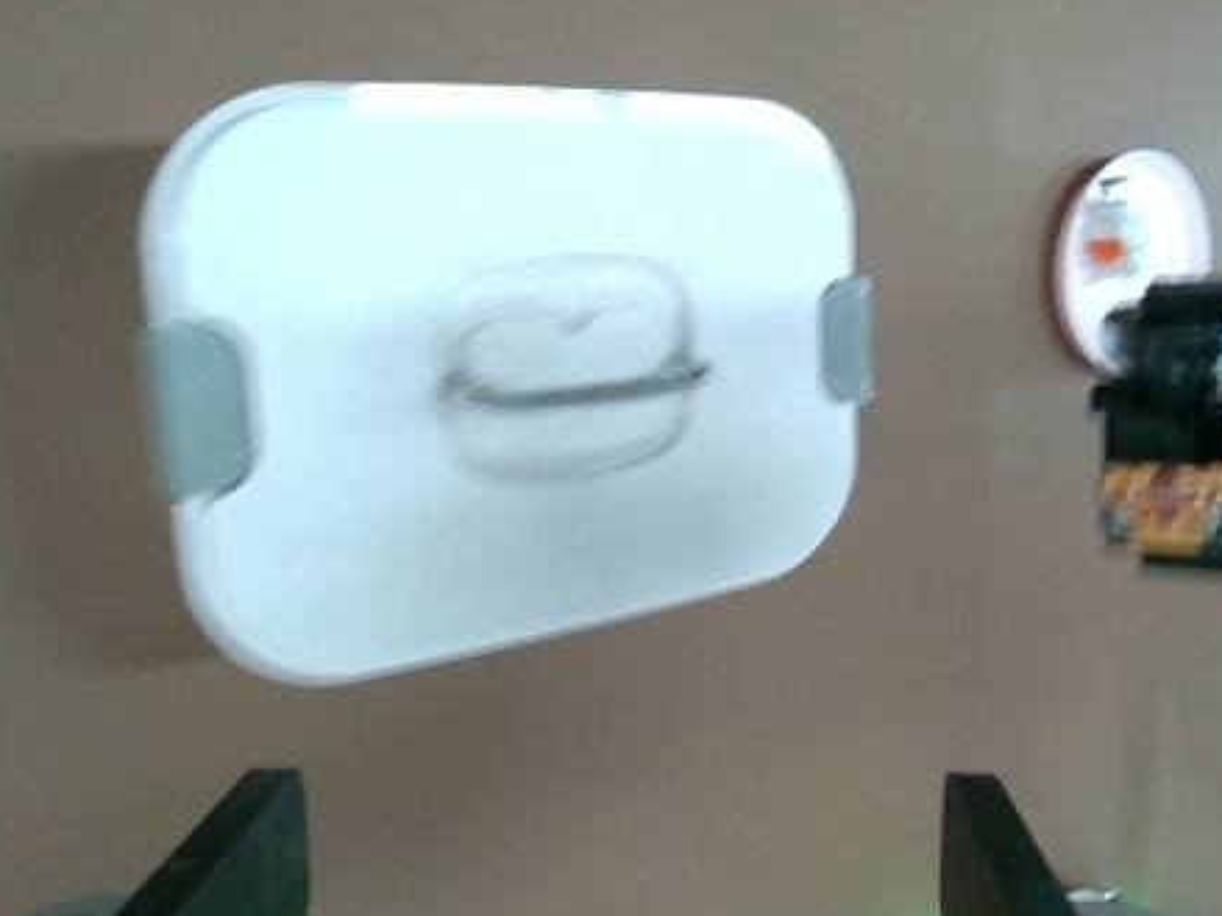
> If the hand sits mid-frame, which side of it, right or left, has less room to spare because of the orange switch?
Right
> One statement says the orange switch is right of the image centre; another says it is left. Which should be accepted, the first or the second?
The first
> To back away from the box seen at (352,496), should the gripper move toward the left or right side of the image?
Right
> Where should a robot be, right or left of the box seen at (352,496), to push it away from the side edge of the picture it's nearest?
Left
